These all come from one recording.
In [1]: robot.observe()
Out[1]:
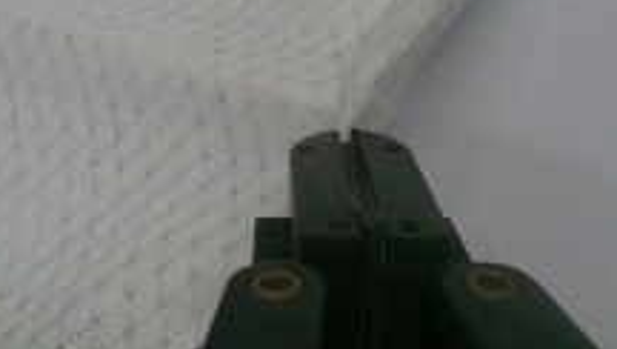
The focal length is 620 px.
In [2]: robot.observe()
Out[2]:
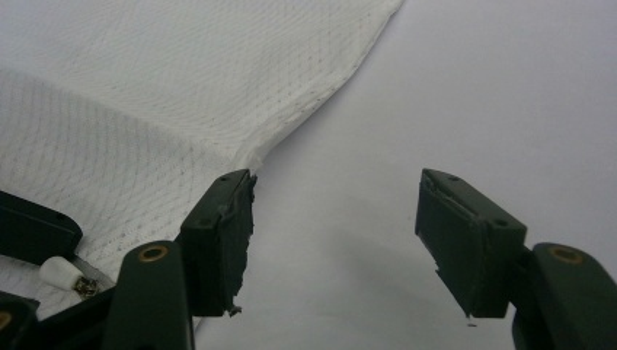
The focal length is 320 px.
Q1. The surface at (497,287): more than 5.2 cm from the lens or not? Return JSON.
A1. {"value": true}

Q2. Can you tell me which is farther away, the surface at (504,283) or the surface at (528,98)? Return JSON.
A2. {"value": "surface at (528,98)"}

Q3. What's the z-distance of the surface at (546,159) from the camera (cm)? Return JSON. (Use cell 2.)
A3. {"value_cm": 16.2}

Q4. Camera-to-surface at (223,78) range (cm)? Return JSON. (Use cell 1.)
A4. {"value_cm": 13.5}

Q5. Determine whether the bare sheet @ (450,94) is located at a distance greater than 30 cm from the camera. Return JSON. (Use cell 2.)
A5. {"value": false}

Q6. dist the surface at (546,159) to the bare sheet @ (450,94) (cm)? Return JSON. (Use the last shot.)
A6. {"value_cm": 6.1}

